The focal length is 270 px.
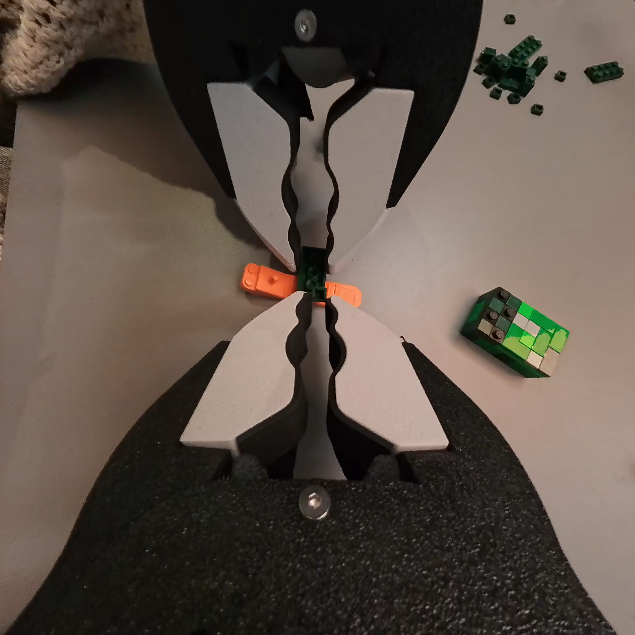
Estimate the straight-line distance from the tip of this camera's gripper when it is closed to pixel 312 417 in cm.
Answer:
6.6

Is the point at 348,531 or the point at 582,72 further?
the point at 582,72

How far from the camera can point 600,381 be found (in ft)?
0.553

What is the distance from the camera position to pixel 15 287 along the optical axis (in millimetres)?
154

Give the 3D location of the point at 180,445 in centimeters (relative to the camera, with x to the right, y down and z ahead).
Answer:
(-3.2, 3.0, 6.2)

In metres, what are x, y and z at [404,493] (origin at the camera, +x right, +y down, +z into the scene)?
(0.016, 0.033, 0.051)

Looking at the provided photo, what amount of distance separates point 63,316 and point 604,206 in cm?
37.8

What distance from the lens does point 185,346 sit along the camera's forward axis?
0.154 m

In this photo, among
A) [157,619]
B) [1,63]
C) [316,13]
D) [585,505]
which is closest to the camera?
[157,619]

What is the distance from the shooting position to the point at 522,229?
194 millimetres

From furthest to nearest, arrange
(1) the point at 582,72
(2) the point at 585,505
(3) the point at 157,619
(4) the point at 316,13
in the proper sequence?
(1) the point at 582,72
(2) the point at 585,505
(4) the point at 316,13
(3) the point at 157,619

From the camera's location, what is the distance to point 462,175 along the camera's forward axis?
7.94 inches

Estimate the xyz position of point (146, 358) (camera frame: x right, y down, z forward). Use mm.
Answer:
(-97, 23, 150)

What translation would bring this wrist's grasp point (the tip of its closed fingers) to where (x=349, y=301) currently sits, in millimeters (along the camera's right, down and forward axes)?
(20, 0, 21)

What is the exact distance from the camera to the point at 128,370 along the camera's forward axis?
148 mm

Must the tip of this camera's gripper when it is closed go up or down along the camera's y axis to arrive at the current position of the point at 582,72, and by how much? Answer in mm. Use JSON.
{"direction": "up", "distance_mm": 213}

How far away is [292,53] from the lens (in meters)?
0.094

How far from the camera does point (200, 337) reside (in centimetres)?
15.6

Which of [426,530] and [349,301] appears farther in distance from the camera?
[349,301]

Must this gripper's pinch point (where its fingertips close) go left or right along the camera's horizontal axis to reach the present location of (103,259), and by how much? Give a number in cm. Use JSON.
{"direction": "left", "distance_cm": 13.1}

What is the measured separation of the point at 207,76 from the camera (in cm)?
8.6

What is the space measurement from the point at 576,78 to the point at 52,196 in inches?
16.96

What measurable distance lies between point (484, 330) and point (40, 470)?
0.801 ft

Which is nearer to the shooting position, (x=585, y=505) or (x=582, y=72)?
(x=585, y=505)

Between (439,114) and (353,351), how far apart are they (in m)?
0.083

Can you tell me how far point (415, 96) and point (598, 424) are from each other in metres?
0.209

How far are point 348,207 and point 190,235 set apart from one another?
110 millimetres
